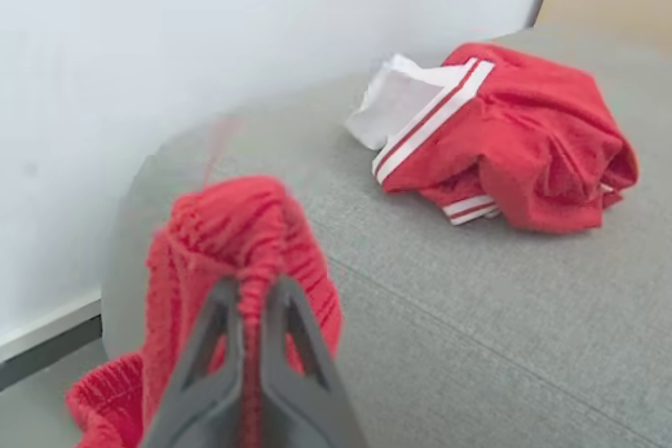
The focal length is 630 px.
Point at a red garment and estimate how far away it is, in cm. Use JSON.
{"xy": [517, 149], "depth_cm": 38.7}
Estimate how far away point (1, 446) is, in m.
0.61
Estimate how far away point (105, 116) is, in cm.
61.6
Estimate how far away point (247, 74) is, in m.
0.75
